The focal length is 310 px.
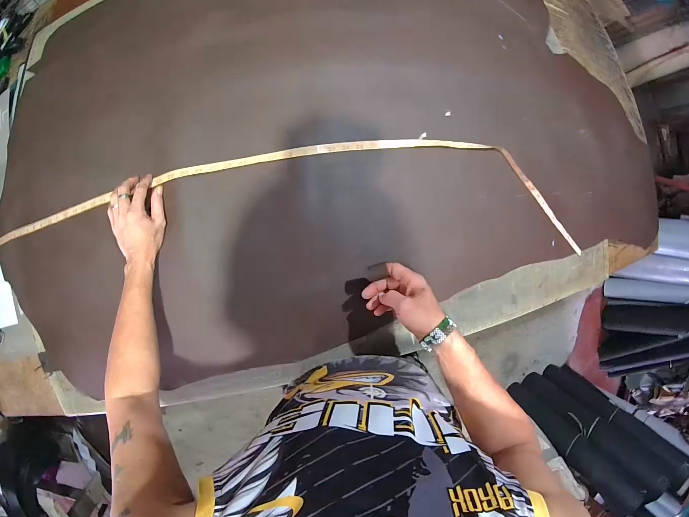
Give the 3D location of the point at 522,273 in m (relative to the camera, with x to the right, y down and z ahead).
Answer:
(0.401, 0.028, 0.617)

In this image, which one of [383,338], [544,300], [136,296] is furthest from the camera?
[544,300]

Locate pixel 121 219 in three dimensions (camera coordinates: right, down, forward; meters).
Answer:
(-0.351, -0.068, 0.398)

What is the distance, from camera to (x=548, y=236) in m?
0.63

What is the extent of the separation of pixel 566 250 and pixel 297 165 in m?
0.67

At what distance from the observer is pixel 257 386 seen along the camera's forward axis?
0.52 m

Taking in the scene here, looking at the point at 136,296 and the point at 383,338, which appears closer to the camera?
the point at 136,296

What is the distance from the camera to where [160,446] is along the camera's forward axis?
23.7 cm

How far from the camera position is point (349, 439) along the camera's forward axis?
0.23 m

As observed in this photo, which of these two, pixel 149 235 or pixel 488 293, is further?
pixel 488 293

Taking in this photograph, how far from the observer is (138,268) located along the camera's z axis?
0.41 m

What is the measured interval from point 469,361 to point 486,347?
1.35 meters

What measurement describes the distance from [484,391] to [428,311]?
140 mm

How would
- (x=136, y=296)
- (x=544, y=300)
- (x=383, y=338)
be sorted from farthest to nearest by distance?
(x=544, y=300)
(x=383, y=338)
(x=136, y=296)

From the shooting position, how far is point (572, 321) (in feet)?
5.71

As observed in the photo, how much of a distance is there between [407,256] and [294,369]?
28.4cm

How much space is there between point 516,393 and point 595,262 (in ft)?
4.49

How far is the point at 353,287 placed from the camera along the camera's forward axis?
21.06 inches

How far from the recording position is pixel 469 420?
0.37 meters

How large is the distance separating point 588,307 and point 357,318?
221.1 cm

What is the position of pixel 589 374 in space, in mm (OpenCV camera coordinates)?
(1951, 867, 1760)

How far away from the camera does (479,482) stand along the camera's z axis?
18.7cm
